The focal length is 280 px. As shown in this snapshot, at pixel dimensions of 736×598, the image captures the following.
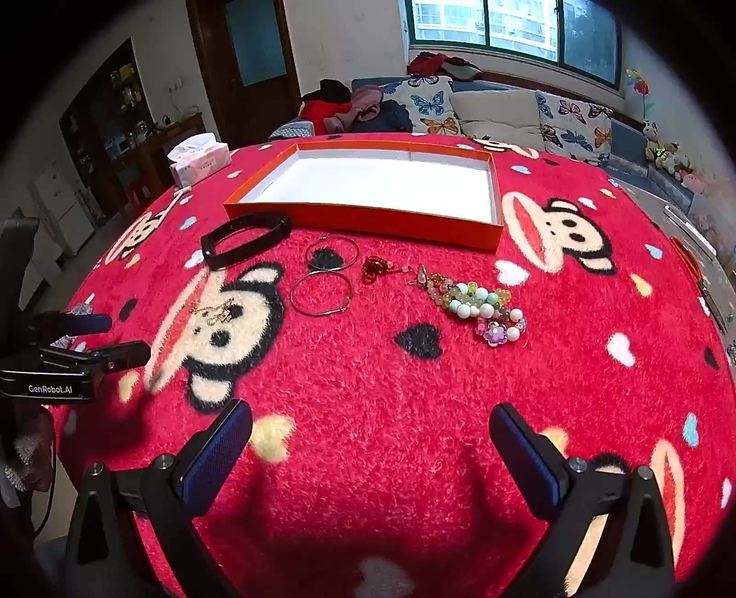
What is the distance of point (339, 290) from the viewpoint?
21.9 cm

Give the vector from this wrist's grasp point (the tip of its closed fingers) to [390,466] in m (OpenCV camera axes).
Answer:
(0.010, 0.042, 0.006)

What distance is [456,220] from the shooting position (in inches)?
8.71

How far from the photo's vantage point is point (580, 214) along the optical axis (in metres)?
0.264

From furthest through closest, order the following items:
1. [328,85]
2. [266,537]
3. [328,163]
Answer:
1. [328,85]
2. [328,163]
3. [266,537]

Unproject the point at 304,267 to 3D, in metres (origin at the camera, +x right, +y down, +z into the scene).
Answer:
(-0.056, -0.044, 0.238)

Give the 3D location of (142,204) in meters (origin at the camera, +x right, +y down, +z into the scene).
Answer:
(-2.323, -1.161, 2.026)

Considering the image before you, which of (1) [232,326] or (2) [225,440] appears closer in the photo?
(2) [225,440]

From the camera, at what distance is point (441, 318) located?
0.649 ft

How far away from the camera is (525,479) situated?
72 mm

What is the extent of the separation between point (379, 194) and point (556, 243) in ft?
0.673

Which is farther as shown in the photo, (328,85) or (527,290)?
(328,85)

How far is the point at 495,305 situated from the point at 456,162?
0.884 ft

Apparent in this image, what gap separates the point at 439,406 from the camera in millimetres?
153

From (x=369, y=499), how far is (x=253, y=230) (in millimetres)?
286

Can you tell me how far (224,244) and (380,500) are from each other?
0.290 m

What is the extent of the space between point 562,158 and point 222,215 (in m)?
0.605

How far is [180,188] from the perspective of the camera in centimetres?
45.1

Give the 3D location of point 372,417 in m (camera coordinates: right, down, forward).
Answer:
(0.002, 0.057, 0.154)

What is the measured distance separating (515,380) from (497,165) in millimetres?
352

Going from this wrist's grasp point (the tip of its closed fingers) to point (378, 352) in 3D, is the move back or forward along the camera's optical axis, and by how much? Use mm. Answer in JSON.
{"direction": "forward", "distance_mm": 52}

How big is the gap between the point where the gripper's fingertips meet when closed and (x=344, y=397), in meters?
0.038

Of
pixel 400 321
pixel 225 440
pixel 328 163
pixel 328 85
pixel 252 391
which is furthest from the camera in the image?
pixel 328 85

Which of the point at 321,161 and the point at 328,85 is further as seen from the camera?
the point at 328,85

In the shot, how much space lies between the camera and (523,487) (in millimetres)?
72

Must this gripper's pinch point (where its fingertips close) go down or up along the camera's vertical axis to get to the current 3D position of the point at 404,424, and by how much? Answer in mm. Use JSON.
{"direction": "down", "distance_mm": 23}

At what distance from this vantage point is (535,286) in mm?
207
